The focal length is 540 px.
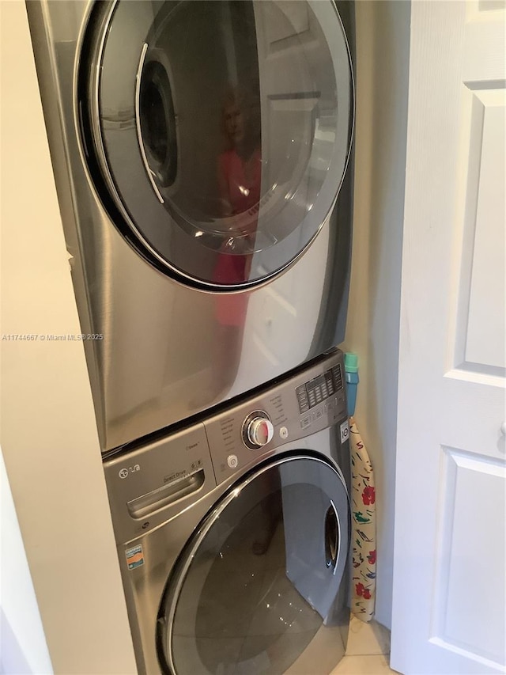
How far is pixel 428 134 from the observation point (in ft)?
3.37

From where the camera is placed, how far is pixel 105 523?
0.81m

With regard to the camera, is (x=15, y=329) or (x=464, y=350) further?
(x=464, y=350)

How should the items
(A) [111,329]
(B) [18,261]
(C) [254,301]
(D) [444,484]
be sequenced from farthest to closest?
1. (D) [444,484]
2. (C) [254,301]
3. (A) [111,329]
4. (B) [18,261]

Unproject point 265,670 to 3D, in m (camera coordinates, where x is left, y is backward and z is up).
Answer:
(-0.03, -1.23, -0.75)

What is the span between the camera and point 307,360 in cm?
117

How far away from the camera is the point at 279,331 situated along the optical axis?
3.45ft

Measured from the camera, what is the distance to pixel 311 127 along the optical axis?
978 mm

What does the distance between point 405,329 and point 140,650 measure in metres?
0.81

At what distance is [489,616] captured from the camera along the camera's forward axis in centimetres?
125

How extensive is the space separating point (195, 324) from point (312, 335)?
324mm

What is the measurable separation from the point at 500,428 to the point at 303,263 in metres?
0.52

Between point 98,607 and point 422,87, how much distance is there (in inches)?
41.5

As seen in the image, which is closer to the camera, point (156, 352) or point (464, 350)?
point (156, 352)

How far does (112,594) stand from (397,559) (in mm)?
772

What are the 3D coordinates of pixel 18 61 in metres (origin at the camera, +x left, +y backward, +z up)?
(0.26, -0.61, 0.31)

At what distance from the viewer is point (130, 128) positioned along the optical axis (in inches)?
28.8

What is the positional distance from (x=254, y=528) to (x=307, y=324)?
0.43 metres

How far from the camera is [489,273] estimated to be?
1043mm

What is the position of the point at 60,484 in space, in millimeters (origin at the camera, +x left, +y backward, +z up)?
(263, -742, -201)

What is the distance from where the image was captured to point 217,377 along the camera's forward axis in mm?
969

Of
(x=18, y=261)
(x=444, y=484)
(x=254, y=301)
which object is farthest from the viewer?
(x=444, y=484)

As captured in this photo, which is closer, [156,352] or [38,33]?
[38,33]
